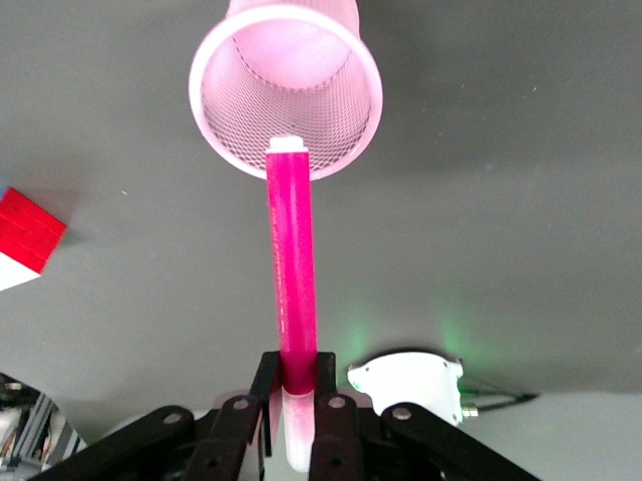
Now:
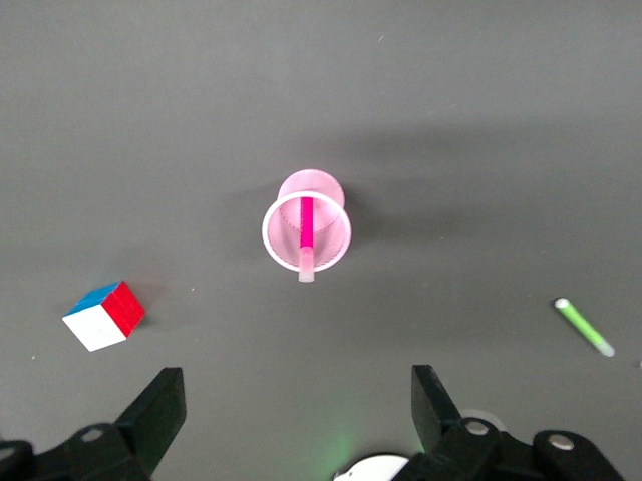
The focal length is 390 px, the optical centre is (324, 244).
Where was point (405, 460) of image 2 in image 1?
[430, 354]
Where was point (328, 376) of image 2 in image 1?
[339, 284]
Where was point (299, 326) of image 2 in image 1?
hidden
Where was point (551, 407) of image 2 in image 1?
[619, 300]
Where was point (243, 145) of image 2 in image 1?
out of view
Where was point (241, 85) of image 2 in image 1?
out of view
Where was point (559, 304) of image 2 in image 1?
out of view
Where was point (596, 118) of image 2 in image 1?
out of view
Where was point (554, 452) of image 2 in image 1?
on the gripper
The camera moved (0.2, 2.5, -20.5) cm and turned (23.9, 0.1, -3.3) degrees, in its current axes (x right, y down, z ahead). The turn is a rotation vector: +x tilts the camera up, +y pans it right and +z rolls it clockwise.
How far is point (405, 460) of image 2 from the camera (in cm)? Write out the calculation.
In image 1: (430, 354)
Lens distortion: small
Corrected for the turn = (430, 354) rotated by (-23.9, -0.1, 3.3) degrees = (442, 575)
Parallax in y = 575 - 460 = 115 px
Pixels from centre = 575 - 244 = 331 px
Depth = (focal length × move down - pixels from centre × move ahead) / parallax = (390 × 2.5 - 331 × (-20.5)) / 115 = (975 - (-6785.5)) / 115 = 7760.5 / 115 = 67.5 cm
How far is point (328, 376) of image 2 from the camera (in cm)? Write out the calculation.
In image 1: (339, 284)
Lens distortion: small
Corrected for the turn = (339, 284) rotated by (-23.9, -0.1, 3.3) degrees = (333, 468)
Parallax in y = 468 - 376 = 92 px
Pixels from centre = 468 - 244 = 224 px
Depth = (focal length × move down - pixels from centre × move ahead) / parallax = (390 × 2.5 - 224 × (-20.5)) / 92 = (975 - (-4592)) / 92 = 5567 / 92 = 60.5 cm
